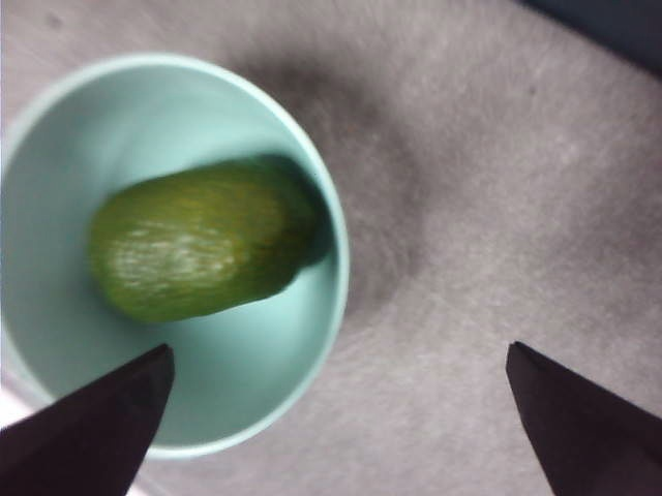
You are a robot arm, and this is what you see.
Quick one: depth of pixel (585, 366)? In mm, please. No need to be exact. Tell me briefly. Maybe 172 mm.
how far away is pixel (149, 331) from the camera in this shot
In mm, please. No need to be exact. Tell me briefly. Maybe 182 mm.
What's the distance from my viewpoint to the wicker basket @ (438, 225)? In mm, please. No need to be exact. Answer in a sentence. I can't spot any wicker basket.
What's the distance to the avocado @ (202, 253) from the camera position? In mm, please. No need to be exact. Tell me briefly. Close to 140 mm.
